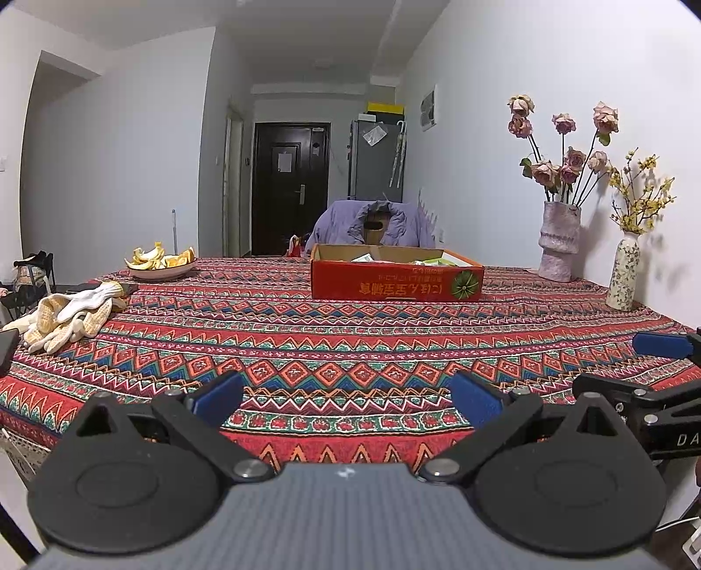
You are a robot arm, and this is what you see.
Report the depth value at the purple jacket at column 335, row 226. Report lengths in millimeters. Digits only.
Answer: 1547
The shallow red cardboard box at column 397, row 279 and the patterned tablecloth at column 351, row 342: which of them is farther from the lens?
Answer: shallow red cardboard box
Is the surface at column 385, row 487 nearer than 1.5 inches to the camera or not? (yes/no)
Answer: no
